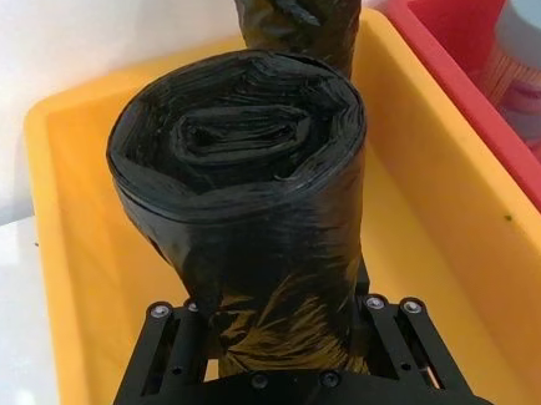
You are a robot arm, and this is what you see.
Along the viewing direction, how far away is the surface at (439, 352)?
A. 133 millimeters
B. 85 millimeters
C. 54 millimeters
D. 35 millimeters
A
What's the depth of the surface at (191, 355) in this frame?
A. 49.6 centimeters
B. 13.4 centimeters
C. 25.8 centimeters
B
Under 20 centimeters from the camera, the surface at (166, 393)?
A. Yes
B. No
A
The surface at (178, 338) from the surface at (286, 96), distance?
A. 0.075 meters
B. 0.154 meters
A
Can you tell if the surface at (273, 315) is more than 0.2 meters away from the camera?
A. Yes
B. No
B
